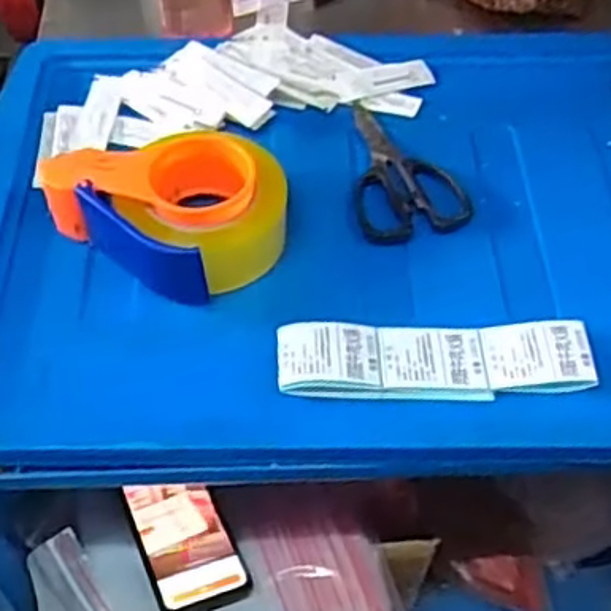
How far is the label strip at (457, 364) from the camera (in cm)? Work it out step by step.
Edges: (276, 362), (595, 360)
Actual size parallel to the image plane ~ 21.4 cm
Size in pixels = sqrt((595 - 276)**2 + (362 - 360)**2) = 319 px
Focal length ~ 880 px
Distance from the camera = focal length * actual size / size in pixels = 880 * 21.4 / 319 = 59.0 cm
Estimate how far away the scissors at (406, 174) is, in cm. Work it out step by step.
Edges: (353, 118), (473, 213)
Actual size parallel to the image plane ~ 12.4 cm
Size in pixels = sqrt((473 - 353)**2 + (213 - 118)**2) = 153 px
Distance from the camera = focal length * actual size / size in pixels = 880 * 12.4 / 153 = 71.3 cm
